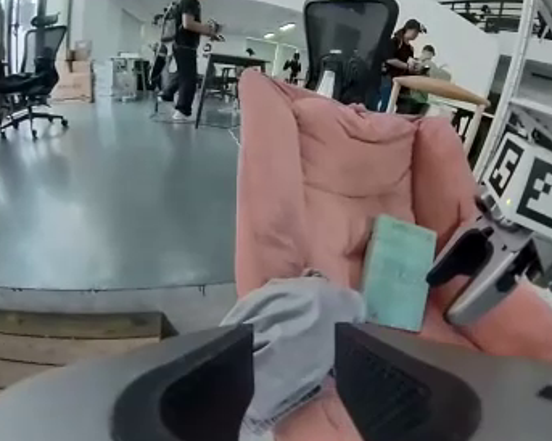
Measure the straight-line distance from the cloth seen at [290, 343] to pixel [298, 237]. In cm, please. 20.3
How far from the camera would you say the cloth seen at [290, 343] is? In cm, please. 24.1
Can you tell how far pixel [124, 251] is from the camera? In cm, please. 79.2
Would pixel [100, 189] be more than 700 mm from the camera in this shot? yes
